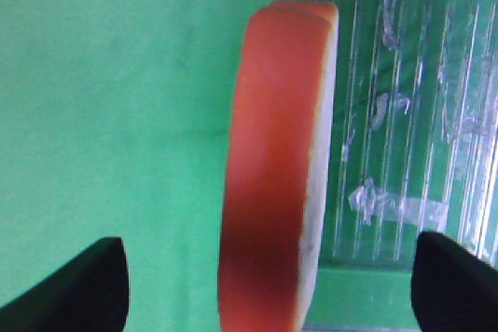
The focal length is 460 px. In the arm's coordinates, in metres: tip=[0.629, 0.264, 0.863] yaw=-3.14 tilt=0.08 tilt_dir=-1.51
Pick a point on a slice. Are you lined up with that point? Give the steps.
Slice: at (275, 177)
Going straight down, the gripper lands at: (268, 267)
Gap right in the picture ≈ 0.001 m
Gap up in the picture ≈ 0.028 m
Picture right, in the arm's axes = (cos(yaw), sin(yaw)) = (cos(-3.14), sin(-3.14)) = (-1.000, -0.002)
Picture up, in the arm's axes = (-sin(yaw), cos(yaw)) = (0.002, -1.000)
Move = gap right · picture right + gap up · picture up = 0.001 · (-1.000, -0.002) + 0.028 · (0.002, -1.000) = (-0.001, -0.028) m
Target = tip + move = (0.629, 0.264) + (-0.001, -0.028) = (0.628, 0.236) m
Distance to move = √((-0.001)² + (-0.028)²) = 0.028 m
Lined up (within 0.02 m)? 0.028 ≥ 0.02, so no
